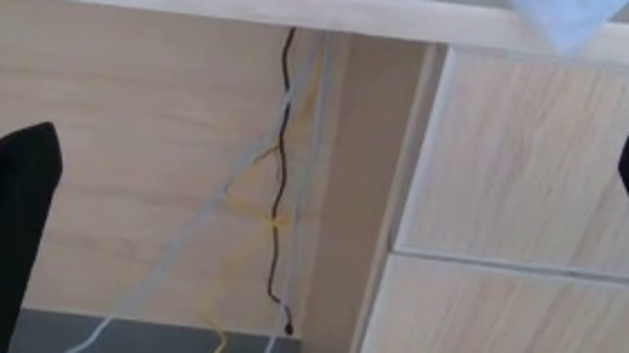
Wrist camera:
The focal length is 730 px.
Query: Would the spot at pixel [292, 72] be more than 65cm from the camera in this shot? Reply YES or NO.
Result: YES.
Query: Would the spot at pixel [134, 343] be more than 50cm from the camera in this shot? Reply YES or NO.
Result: YES.
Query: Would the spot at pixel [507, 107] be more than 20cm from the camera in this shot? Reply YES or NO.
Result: YES.
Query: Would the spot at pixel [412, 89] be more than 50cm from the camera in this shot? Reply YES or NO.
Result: NO.
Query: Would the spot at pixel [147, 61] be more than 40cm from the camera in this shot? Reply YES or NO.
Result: YES.
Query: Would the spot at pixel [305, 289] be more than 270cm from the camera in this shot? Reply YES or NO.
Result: NO.
